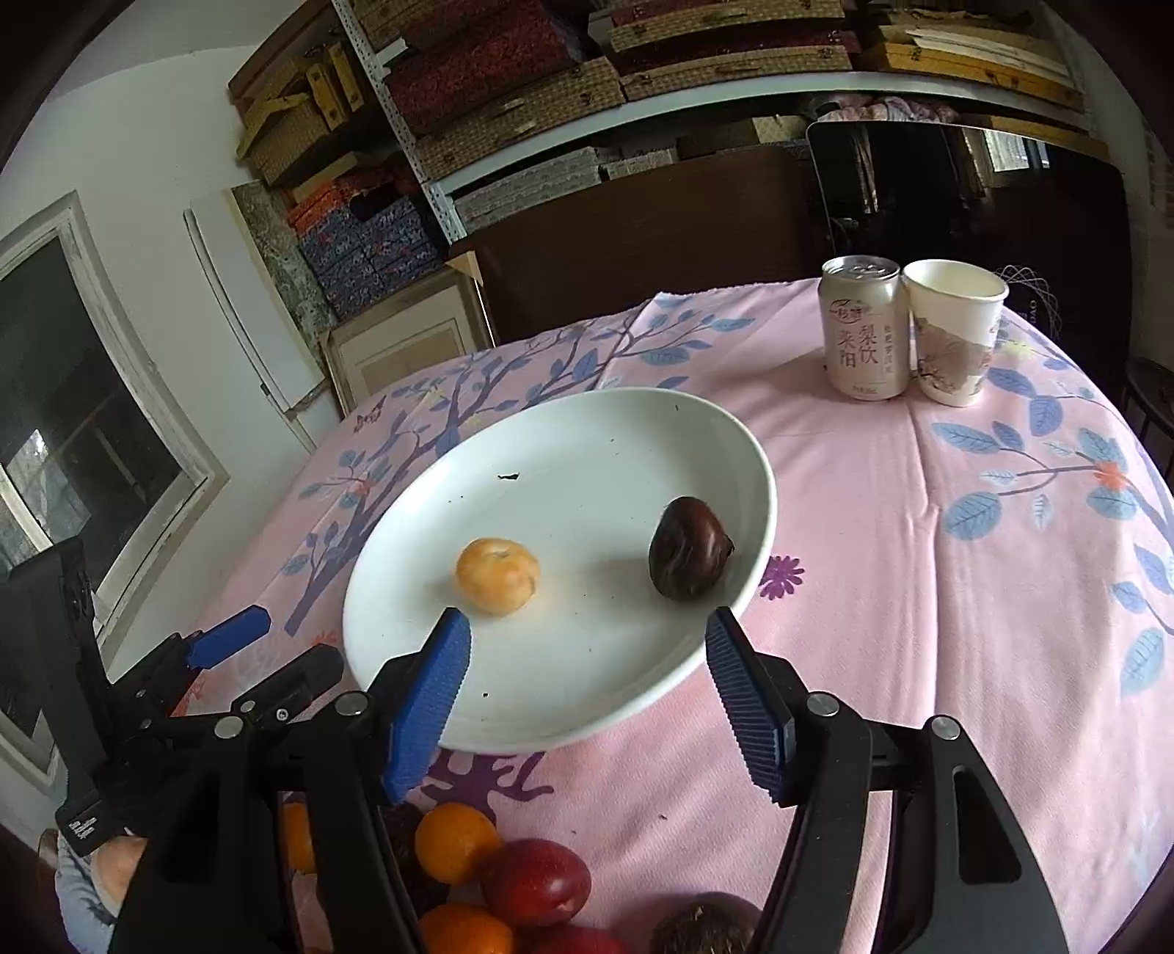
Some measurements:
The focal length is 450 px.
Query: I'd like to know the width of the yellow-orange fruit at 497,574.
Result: ~4.3 cm
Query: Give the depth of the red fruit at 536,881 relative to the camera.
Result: ~10.9 cm
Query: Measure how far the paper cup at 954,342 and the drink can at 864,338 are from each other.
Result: ~6.2 cm
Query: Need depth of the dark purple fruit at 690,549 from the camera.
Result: ~18.9 cm
